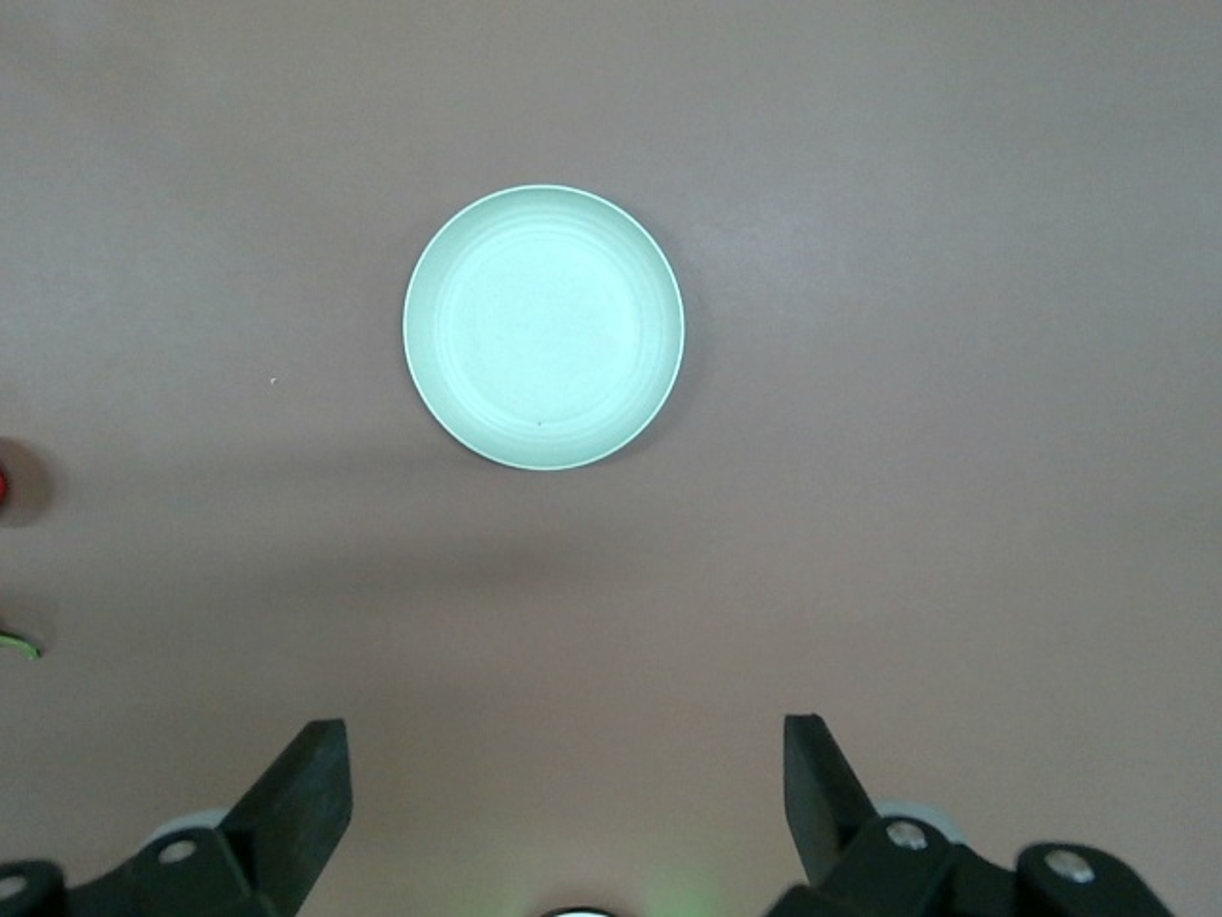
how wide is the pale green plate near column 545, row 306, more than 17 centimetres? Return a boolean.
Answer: true
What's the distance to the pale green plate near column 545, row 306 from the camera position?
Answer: around 23.8 inches
